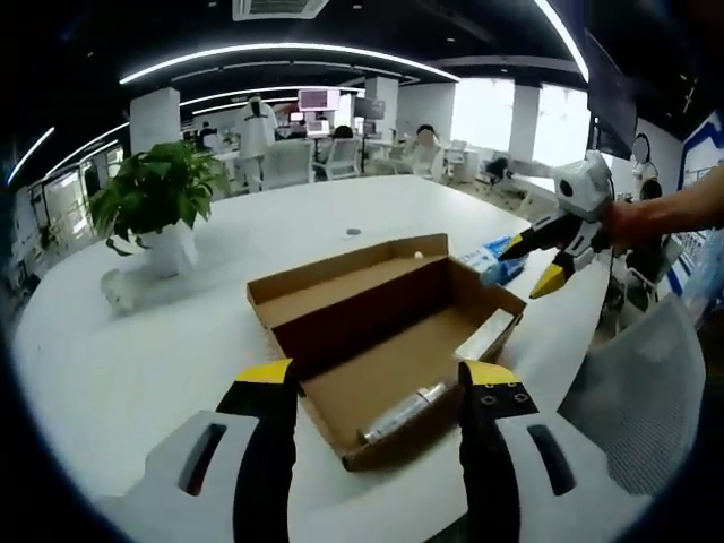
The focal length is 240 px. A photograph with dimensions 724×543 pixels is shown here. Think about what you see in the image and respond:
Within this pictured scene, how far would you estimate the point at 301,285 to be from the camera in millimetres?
396

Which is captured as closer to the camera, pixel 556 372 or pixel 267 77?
pixel 556 372

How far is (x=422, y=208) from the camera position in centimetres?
83.3

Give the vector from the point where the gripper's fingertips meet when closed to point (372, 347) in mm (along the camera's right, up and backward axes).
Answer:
(3, -70, -200)

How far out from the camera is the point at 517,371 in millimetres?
281

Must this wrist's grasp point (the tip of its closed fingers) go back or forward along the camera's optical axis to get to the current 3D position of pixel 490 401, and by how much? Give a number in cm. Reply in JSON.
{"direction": "back", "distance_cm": 5.4}

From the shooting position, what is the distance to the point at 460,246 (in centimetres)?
60.5

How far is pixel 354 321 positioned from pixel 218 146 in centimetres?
564.2

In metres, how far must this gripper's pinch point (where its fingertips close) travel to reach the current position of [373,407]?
0.17

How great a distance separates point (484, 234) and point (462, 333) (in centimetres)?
43.1

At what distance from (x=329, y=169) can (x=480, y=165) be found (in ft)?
10.66

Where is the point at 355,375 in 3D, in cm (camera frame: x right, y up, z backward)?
(-2.1, -14.4, -28.4)

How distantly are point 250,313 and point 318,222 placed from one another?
389 millimetres

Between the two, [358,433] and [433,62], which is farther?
[433,62]

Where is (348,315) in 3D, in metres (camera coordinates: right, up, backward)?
(-0.030, -0.068, -0.305)

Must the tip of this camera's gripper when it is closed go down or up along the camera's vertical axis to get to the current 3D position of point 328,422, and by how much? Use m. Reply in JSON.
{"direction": "down", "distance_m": 0.130}

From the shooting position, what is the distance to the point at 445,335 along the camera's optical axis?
34.6 cm

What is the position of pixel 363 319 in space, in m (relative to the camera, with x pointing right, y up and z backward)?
(-0.012, -0.078, -0.323)

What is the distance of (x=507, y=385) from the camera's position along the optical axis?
77 mm

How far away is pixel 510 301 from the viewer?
0.30 metres

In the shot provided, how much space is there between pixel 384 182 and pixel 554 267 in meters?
1.02

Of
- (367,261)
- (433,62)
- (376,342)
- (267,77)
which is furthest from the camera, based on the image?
(267,77)

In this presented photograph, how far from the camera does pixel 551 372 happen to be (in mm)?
268

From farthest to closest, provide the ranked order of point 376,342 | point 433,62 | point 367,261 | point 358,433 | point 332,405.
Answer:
point 433,62 > point 367,261 > point 376,342 > point 332,405 > point 358,433

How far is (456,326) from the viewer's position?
0.36 metres

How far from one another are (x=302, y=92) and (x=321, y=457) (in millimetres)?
3663

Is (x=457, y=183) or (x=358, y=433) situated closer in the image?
(x=358, y=433)
